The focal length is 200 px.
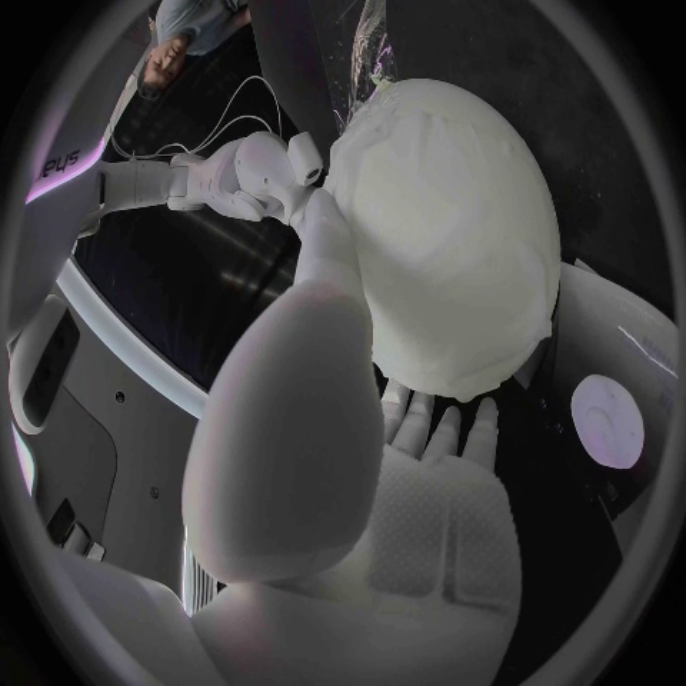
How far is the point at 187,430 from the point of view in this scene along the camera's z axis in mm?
1262

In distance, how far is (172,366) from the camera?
4.051ft

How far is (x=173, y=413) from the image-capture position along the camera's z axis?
1.166 meters

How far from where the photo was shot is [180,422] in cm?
121.4

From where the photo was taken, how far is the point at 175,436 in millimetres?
1120

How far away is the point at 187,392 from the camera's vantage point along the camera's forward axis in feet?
4.393

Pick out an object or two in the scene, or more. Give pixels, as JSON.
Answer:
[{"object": "balloon", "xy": [458, 227]}]
